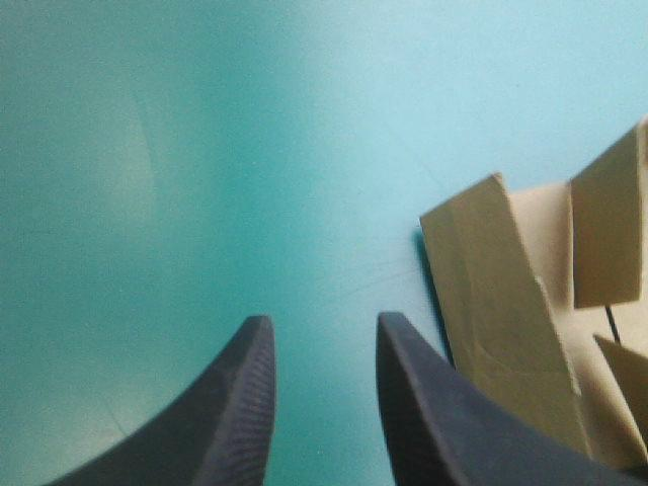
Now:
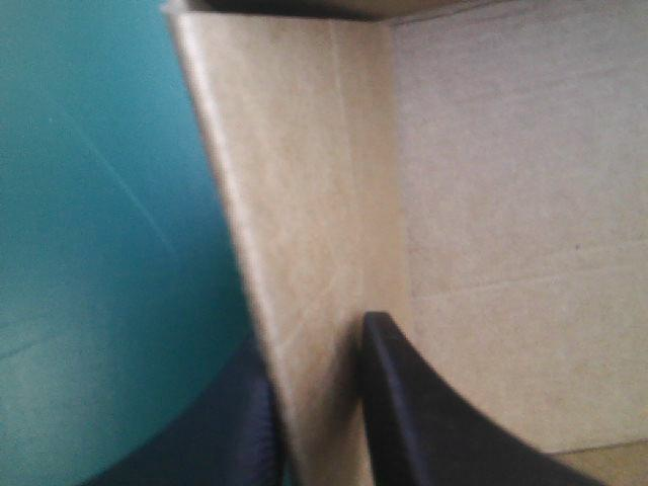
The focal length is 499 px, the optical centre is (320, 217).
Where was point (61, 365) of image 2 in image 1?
[422, 292]
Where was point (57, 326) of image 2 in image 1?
[420, 271]
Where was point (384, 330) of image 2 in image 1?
on the gripper
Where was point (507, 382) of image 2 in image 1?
out of view
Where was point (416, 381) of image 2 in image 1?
on the gripper
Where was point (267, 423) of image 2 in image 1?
on the gripper
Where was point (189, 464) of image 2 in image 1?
on the gripper
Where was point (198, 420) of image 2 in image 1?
on the gripper
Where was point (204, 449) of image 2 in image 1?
on the gripper
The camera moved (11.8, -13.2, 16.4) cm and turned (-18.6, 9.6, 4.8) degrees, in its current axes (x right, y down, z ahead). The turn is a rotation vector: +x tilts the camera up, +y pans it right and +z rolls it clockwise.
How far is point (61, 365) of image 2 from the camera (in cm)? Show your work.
Same point in image 1: (422, 292)
Lens distortion: small
Without the rotation = (422, 292) rotated by (18.6, -9.6, -4.8) degrees = (336, 123)
Disparity in x = 336 − 61 = 275 px
Pixels from centre = 336 − 320 = 16 px
Depth = (focal length × move right − pixels from centre × move ahead) ÷ disparity = (499 × 11.8 − 16 × 16.4) ÷ 275 = (5888.2 − 262.4) ÷ 275 = 5625.8 ÷ 275 = 20.5 cm
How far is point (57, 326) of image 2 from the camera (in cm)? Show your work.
Same point in image 1: (420, 271)
Lens distortion: small
Without the rotation = (420, 271) rotated by (18.6, -9.6, -4.8) degrees = (333, 102)
Disparity in x = 333 − 57 = 276 px
Pixels from centre = 333 − 320 = 13 px
Depth = (focal length × move right − pixels from centre × move ahead) ÷ disparity = (499 × 11.8 − 13 × 16.4) ÷ 276 = (5888.2 − 213.2) ÷ 276 = 5675 ÷ 276 = 20.6 cm
